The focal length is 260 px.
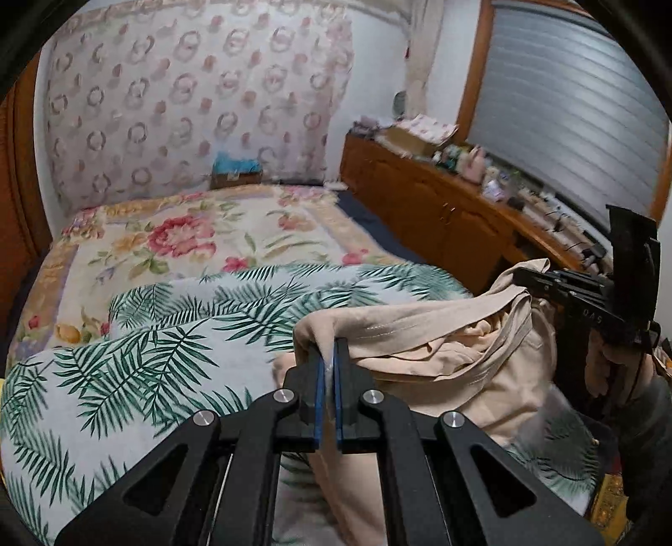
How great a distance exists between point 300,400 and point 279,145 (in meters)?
1.88

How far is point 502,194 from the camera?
1135mm

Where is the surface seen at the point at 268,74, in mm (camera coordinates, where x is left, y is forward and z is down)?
(404, 1251, -1371)

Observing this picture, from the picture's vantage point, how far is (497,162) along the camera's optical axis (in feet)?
4.15

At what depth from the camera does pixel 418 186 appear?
1.38 m

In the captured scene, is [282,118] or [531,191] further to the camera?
[282,118]

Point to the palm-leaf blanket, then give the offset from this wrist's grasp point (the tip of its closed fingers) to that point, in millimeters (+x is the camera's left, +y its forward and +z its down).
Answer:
(138, 369), offset (171, 46, 42)

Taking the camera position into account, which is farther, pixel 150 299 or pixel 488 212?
pixel 488 212

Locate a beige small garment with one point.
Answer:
[453, 356]

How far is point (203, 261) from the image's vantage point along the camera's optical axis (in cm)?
71.8

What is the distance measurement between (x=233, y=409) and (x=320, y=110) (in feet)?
6.31

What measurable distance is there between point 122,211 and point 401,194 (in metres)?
1.51

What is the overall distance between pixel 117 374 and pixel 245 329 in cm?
13.8

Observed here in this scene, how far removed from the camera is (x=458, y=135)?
1.39 metres

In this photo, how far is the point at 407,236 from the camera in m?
1.54

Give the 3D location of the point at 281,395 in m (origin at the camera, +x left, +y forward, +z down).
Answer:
(0.017, 0.082, 0.038)

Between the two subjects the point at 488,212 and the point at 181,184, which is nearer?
the point at 488,212

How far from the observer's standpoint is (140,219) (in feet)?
2.69

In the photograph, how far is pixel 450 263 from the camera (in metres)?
1.30
